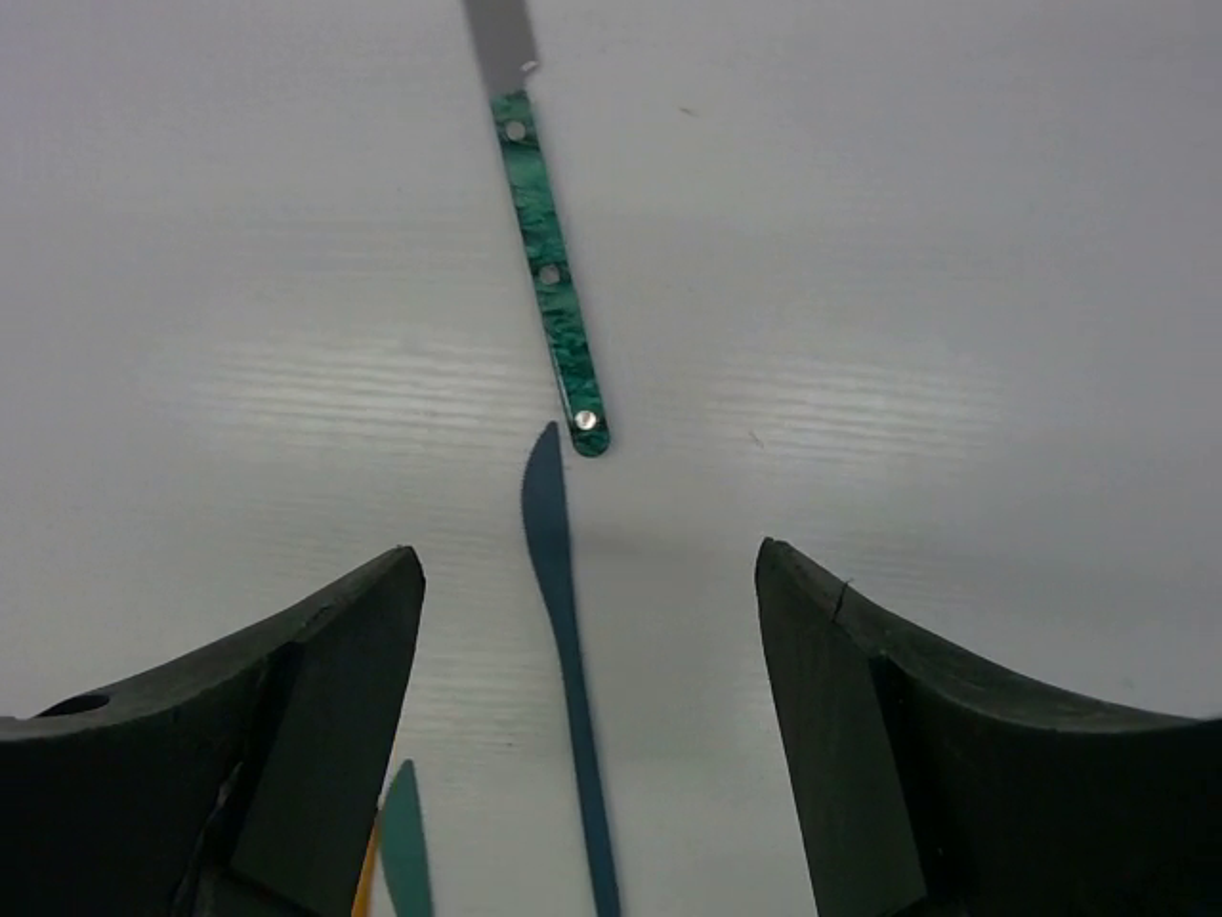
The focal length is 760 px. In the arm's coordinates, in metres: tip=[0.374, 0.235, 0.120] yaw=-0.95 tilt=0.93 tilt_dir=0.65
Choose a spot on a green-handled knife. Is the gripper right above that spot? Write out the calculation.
Green-handled knife: at (503, 37)
Spot straight below the gripper: (612, 539)
Error right in the picture ≈ -0.032 m
Error up in the picture ≈ 0.160 m
Picture right, in the arm's axes = (cos(yaw), sin(yaw)) = (cos(-0.95), sin(-0.95)) = (0.582, -0.813)
Picture up, in the arm's axes = (-sin(yaw), cos(yaw)) = (0.813, 0.582)
Move = error right × picture right + error up × picture up = -0.032 × (0.582, -0.813) + 0.160 × (0.813, 0.582) = (0.111, 0.119) m
Target = tip + move = (0.374, 0.235) + (0.111, 0.119) = (0.485, 0.354) m
Length of the move = √(0.111² + 0.119²) = 0.163 m
Lined up (within 0.02 m)? 0.163 ≥ 0.02, so no
